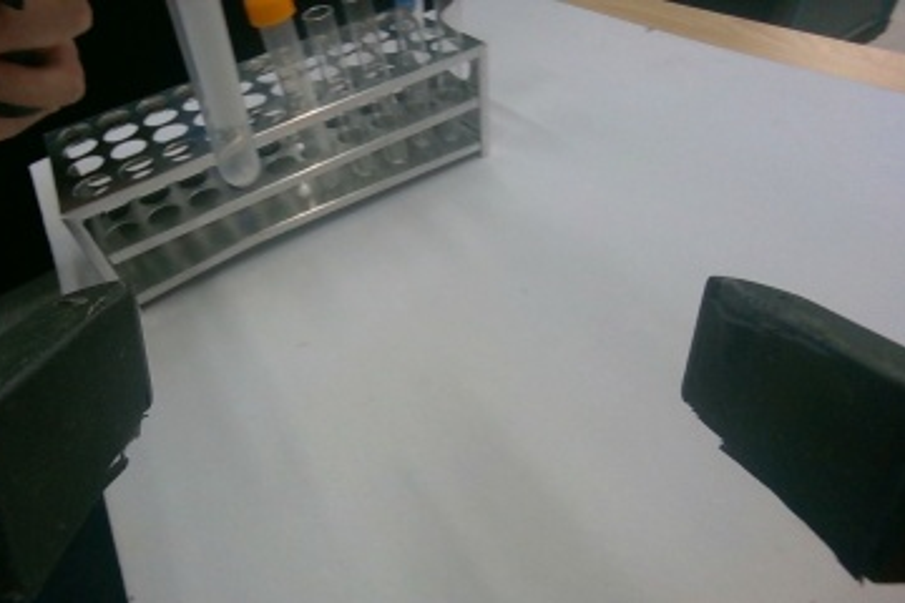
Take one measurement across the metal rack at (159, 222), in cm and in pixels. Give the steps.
Actual size: about 24.0 cm
Edges: (69, 228), (483, 72)
Size in pixels = sqrt((483 - 69)^2 + (228 - 72)^2) = 442 px
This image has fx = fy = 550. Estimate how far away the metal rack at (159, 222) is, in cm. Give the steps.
Depth = focal length * actual size / size in pixels = 550 * 24.0 / 442 = 29.9 cm
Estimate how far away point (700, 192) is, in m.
0.302
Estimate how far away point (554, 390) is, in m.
0.229
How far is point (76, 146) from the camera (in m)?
0.301
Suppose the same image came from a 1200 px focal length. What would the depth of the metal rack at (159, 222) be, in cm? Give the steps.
Depth = focal length * actual size / size in pixels = 1200 * 24.0 / 442 = 65.2 cm
